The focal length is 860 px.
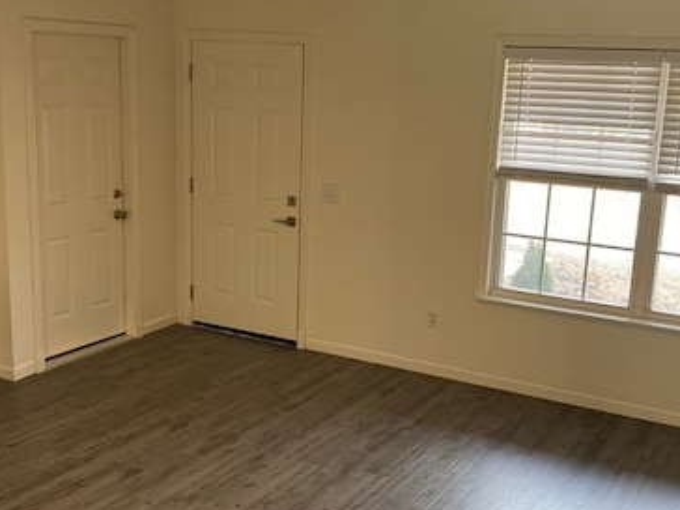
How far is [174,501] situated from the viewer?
3734 millimetres

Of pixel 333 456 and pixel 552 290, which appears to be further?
pixel 552 290

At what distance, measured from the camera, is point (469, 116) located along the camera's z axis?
4978 millimetres

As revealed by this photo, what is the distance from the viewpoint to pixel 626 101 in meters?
4.55

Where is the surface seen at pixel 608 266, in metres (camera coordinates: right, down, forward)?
(1.52, 0.06, 4.78)

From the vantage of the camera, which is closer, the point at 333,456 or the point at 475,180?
the point at 333,456

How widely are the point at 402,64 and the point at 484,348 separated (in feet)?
5.83

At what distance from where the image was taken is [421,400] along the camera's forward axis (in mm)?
4986

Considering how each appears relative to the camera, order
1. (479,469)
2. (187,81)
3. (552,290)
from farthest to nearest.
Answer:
(187,81)
(552,290)
(479,469)

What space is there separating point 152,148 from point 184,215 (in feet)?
1.79

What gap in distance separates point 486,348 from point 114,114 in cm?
278

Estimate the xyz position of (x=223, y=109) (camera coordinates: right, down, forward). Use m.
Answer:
(-0.78, -0.98, 5.84)

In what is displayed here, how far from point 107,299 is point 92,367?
1.84ft

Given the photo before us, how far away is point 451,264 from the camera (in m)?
5.20

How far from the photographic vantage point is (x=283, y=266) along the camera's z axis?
5.83 m

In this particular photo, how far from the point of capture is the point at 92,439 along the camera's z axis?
4324 millimetres

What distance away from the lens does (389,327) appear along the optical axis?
5499 mm

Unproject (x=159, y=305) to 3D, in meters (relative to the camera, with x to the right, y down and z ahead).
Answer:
(-1.28, 0.36, 6.16)

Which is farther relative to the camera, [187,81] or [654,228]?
[187,81]

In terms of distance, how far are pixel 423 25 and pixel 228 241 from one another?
2045 mm

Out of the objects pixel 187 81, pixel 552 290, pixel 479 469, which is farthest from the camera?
pixel 187 81

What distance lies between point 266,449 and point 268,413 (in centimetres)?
46

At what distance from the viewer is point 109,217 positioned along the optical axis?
567 cm
